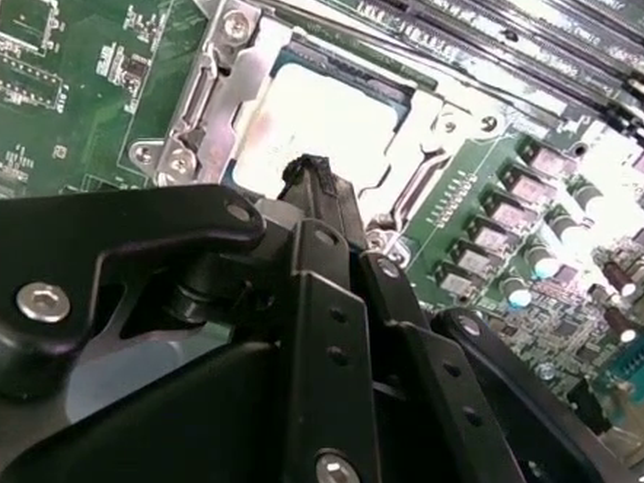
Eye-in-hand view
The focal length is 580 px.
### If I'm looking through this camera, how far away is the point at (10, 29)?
6.4 inches

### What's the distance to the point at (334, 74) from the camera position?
6.7 inches

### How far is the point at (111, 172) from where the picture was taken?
7.4 inches

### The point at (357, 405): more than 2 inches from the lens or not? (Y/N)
Y

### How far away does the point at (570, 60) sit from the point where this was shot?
6.8 inches

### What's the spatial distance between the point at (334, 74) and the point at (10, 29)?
3.8 inches

